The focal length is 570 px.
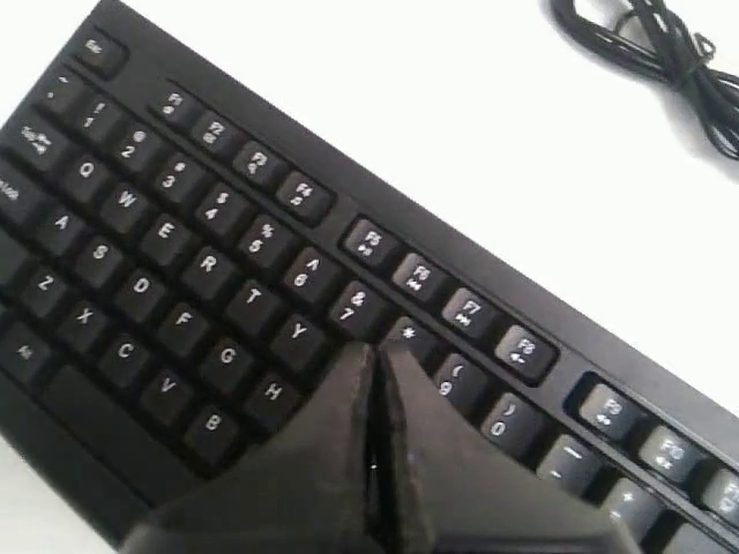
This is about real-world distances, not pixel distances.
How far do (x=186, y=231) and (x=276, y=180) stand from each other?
3.4 cm

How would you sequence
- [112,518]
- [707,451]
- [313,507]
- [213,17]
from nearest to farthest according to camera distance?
1. [313,507]
2. [707,451]
3. [112,518]
4. [213,17]

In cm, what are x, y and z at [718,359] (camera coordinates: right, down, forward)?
(11.3, 3.4, 18.6)

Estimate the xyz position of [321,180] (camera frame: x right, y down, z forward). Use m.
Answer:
(-0.016, -0.025, 0.190)

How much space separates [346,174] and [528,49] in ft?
0.279

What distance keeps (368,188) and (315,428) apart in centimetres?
11.7

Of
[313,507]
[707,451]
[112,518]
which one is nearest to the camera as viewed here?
[313,507]

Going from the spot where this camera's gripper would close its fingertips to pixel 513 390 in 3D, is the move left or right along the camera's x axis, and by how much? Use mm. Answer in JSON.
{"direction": "right", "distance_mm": 41}

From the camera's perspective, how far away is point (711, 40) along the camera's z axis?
207 millimetres

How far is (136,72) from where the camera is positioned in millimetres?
205

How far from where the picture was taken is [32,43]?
0.748 ft

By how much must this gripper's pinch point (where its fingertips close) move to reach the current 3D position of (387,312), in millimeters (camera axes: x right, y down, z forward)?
(4, -16, 57)

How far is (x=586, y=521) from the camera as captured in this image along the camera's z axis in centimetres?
5.5

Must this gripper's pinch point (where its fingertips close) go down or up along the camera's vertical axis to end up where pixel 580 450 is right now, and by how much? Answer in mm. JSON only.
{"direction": "down", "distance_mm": 22}

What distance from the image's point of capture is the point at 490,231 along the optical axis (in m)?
0.199

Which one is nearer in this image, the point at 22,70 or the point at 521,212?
the point at 521,212

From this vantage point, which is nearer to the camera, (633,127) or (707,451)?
(707,451)

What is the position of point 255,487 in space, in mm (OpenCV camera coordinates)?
(-12, 26, 63)

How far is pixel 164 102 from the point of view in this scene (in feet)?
0.653

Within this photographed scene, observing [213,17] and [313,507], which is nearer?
[313,507]

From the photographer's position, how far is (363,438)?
7.9 cm

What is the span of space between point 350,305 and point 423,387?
0.085 meters

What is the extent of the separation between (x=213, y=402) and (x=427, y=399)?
0.361 feet

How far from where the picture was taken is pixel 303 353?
0.584ft

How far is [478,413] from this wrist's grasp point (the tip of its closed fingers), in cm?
5.8

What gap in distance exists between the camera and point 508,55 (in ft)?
0.692

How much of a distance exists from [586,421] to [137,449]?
137 mm
